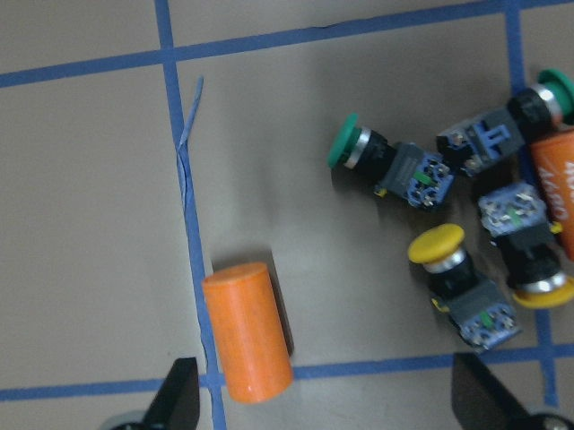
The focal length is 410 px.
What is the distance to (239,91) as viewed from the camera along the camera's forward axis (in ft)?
0.92

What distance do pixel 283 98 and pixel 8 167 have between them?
213mm

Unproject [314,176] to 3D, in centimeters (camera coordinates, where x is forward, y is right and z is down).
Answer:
(28.1, 1.6, -2.6)

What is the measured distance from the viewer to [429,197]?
258 mm

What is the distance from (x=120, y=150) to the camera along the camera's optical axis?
30.0 cm

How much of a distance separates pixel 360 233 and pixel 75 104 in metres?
0.22

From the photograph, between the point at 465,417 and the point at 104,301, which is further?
the point at 104,301

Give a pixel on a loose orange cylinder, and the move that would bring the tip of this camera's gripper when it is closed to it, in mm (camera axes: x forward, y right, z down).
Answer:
[247, 331], offset (109, -40, 18)

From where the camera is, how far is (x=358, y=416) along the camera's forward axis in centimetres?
29.5

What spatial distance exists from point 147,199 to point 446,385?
24.9 centimetres

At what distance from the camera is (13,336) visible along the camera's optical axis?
32.0cm

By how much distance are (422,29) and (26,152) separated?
29.4 centimetres

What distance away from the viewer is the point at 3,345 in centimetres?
32.1

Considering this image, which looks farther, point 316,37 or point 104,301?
point 104,301

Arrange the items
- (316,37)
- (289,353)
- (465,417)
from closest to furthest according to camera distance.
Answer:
(465,417), (316,37), (289,353)

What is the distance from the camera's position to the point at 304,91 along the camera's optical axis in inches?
10.82

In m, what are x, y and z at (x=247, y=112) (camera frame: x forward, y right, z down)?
(0.280, -0.029, -0.069)

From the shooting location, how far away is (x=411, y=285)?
28.2 centimetres
